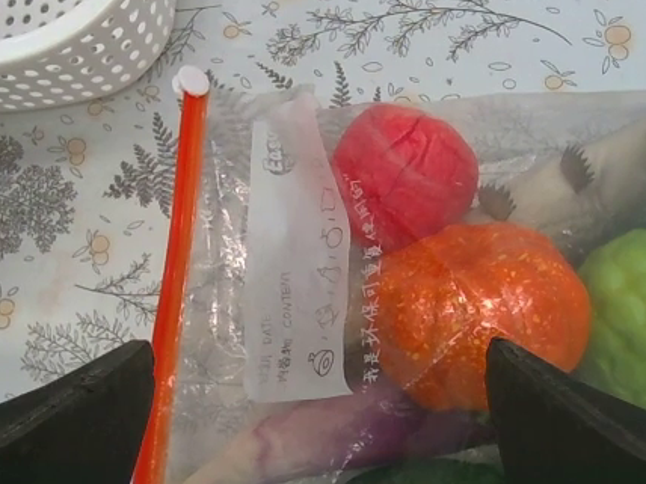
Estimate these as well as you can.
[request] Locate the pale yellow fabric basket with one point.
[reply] I can't find the pale yellow fabric basket in this picture.
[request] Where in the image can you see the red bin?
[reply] This photo doesn't show any red bin.
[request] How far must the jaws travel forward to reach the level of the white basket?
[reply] 14.8 centimetres
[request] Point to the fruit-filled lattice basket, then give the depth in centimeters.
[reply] No fruit-filled lattice basket in view, so I can't say.
